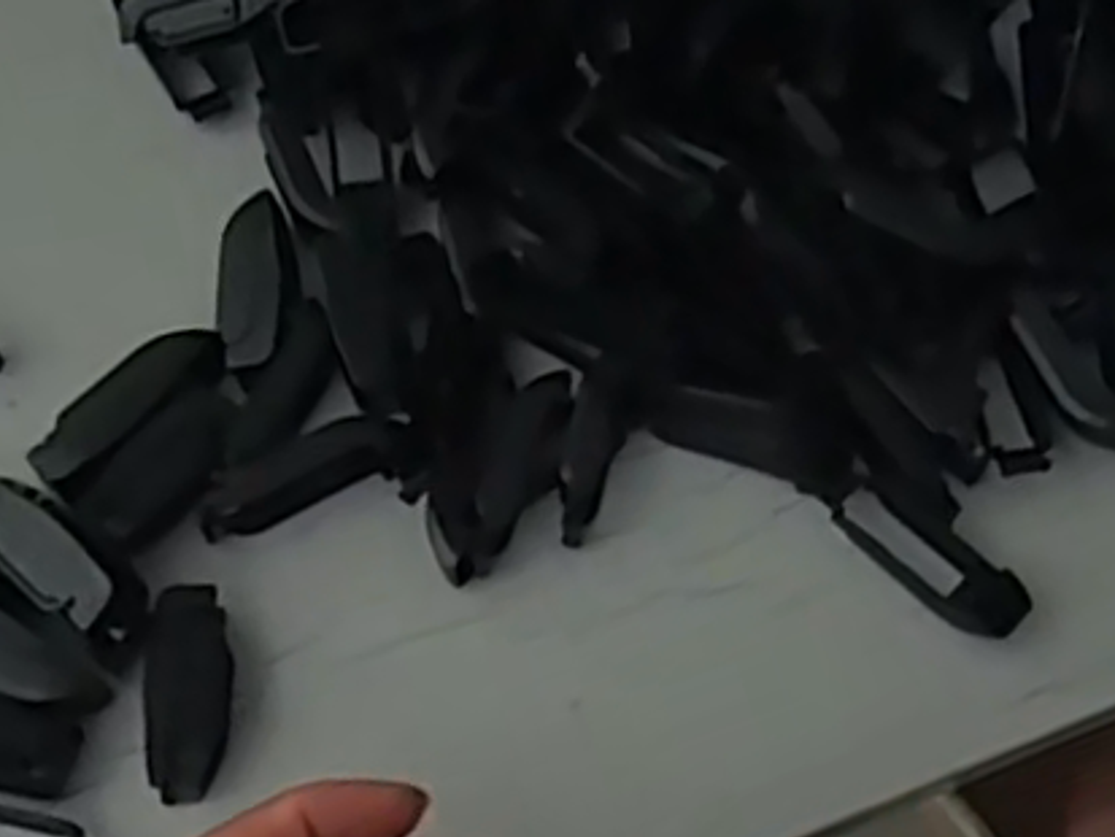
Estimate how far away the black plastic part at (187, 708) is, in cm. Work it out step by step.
Opposite edges: (187, 584), (187, 804)
Physical size ≈ 5.1 cm
Size in pixels = 804 - 584 = 220 px
Focal length ≈ 1540 px
Depth = focal length * physical size / size in pixels = 1540 * 5.1 / 220 = 35.7 cm
